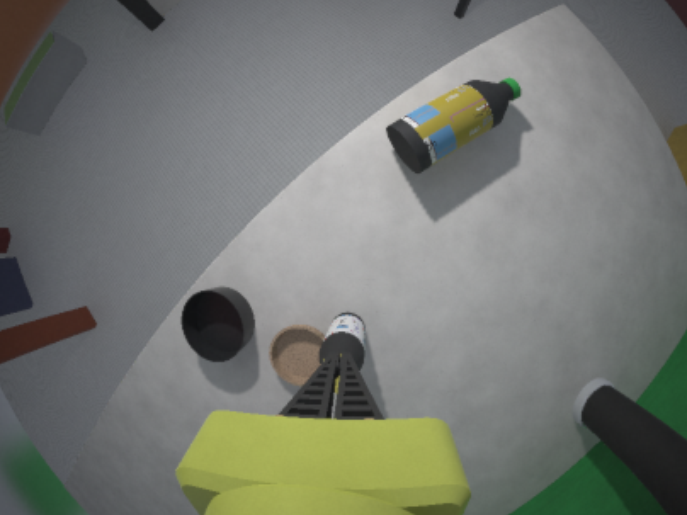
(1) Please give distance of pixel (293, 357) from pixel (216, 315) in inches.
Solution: 4.6 inches
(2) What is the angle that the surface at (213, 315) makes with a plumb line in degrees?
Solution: 90 degrees
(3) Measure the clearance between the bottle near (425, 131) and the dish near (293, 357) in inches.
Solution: 8.6 inches
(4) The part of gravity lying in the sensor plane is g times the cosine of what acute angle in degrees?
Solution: 85 degrees
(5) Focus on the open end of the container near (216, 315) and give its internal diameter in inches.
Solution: 3.5 inches
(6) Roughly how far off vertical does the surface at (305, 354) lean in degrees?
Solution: 90 degrees
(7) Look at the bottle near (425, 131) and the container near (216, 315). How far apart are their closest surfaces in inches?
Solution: 10.2 inches
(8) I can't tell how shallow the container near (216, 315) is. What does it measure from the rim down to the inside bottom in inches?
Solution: 1.4 inches
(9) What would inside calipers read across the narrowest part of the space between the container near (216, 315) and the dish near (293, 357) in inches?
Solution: 1.2 inches
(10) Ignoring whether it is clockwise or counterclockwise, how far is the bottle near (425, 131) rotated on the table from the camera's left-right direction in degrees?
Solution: 36 degrees
